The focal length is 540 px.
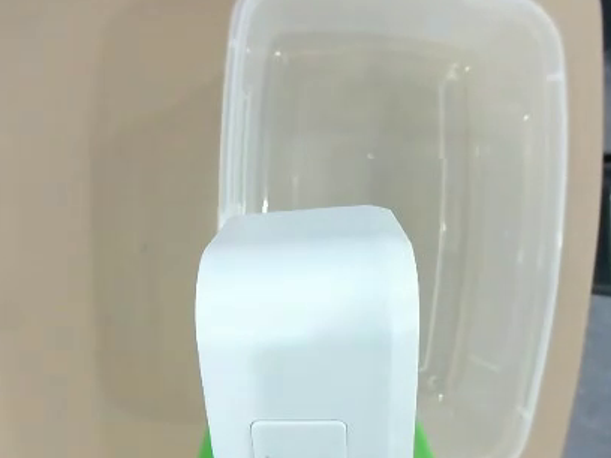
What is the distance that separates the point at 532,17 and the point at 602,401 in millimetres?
1517

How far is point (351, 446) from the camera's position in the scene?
0.106 meters

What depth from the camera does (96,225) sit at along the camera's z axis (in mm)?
402

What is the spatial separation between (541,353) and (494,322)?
0.200ft

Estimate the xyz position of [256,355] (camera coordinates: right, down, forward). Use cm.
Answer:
(-0.9, 2.4, 10.3)

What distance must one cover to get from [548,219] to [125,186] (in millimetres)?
304

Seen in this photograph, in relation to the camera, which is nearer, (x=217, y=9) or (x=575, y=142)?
(x=217, y=9)

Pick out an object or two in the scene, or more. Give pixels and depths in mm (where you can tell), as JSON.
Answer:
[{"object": "clear plastic tub", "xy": [397, 219]}, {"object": "bare white clock", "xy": [307, 430], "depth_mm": 106}]

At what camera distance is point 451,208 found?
1.378ft

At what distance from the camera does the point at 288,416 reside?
10.5 cm

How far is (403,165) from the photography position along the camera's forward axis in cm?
41.5

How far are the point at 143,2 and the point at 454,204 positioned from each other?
29.0 cm

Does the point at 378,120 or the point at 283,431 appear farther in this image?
the point at 378,120

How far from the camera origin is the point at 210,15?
39.3 cm

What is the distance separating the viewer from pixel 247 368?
0.104 metres

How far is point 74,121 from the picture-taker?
393 millimetres

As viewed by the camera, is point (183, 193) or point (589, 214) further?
point (589, 214)

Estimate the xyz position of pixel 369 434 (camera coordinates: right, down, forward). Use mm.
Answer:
(13, 42, 106)
